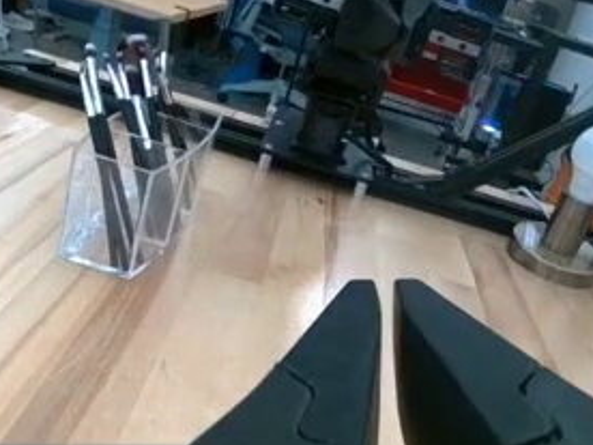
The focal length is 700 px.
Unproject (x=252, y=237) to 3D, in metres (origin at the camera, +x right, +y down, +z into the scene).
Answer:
(-0.036, 0.012, 0.580)

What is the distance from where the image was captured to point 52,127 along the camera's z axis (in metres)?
0.680

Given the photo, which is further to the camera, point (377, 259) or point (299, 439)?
point (377, 259)

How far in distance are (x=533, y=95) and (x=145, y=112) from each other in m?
3.485

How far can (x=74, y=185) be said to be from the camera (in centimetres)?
47.8

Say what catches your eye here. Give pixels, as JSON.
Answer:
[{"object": "small clear plastic container", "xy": [117, 205]}]

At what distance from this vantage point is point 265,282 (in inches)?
20.30

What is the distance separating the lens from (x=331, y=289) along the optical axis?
1.753 feet

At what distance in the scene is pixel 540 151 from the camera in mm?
724

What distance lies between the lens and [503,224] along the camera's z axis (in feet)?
2.504

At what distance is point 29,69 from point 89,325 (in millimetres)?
470

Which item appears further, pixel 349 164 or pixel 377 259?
pixel 349 164

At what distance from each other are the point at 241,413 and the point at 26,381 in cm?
32.1

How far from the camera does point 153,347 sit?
409 millimetres

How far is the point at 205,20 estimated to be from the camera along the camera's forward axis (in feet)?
7.523

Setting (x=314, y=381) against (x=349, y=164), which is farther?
(x=349, y=164)

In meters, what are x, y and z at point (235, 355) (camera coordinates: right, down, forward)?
(-0.036, 0.080, 0.423)

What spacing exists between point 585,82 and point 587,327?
3.348 m
